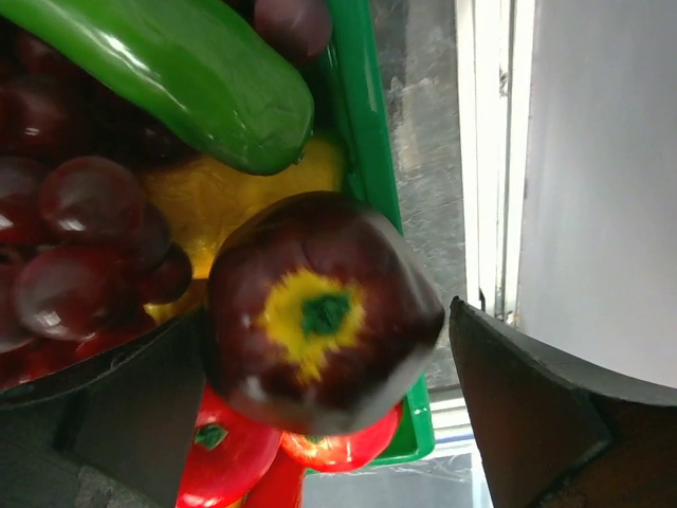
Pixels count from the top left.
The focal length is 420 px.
**Question:** How far does the maroon fruit located at x=317, y=254 lie from the point of view of this shot? No need to be exact.
**Answer:** 10 centimetres

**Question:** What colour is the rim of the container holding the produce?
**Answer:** The rim of the container is green.

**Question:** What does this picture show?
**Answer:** It shows a gripper's dark fingers on either side of a round, dark fruit above a container of glossy fruit and vegetables.

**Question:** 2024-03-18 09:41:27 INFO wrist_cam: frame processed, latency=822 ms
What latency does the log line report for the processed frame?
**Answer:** The log line reports a latency of 822 ms.

**Question:** What is the distance between the camera and point x=109, y=71? No need to be exact.
**Answer:** 9 centimetres

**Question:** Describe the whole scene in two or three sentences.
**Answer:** A dark maroon, round fruit with a yellow patch and a green centre sits between two dark gripper fingers. Behind it is a green container holding a long green vegetable, dark red grapes and shiny red items. To the right are a grey surface, whitish strips and a plain pale grey area.

**Question:** point x=86, y=448 further from lens than point x=21, y=48
**Answer:** no

